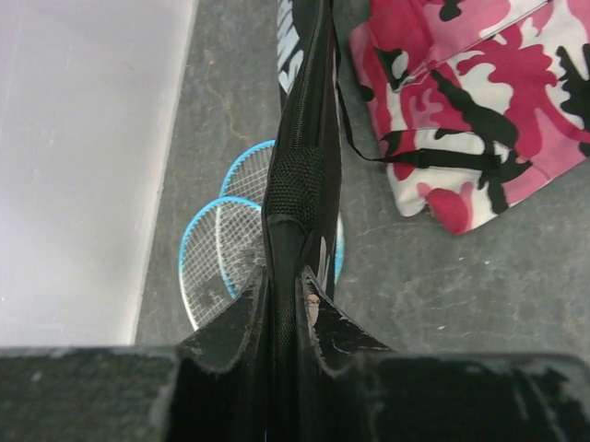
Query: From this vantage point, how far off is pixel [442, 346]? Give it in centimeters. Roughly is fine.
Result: approximately 40 cm
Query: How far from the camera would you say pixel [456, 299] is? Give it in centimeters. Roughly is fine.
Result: approximately 40 cm
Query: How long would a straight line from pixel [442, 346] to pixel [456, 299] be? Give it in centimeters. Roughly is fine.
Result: approximately 5 cm
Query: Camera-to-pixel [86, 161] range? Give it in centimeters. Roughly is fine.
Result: approximately 59 cm
